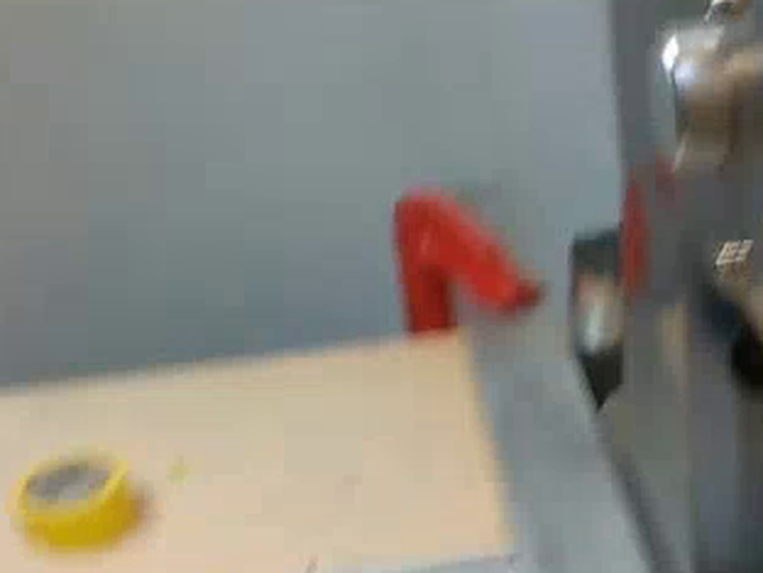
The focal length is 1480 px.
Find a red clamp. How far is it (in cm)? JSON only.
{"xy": [443, 246], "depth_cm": 80.1}
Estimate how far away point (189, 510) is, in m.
0.732
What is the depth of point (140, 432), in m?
0.796
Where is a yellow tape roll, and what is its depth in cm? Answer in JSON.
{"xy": [74, 503], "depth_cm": 70.8}
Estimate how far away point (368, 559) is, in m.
0.686
